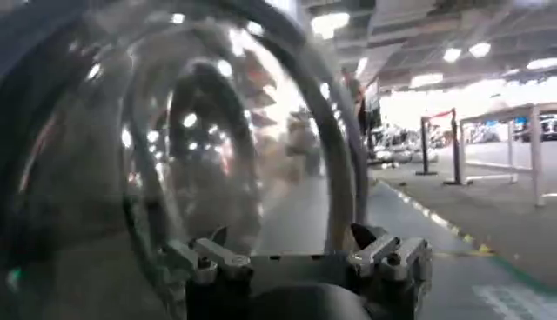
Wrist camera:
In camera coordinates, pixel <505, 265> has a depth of 123.0 centimeters.
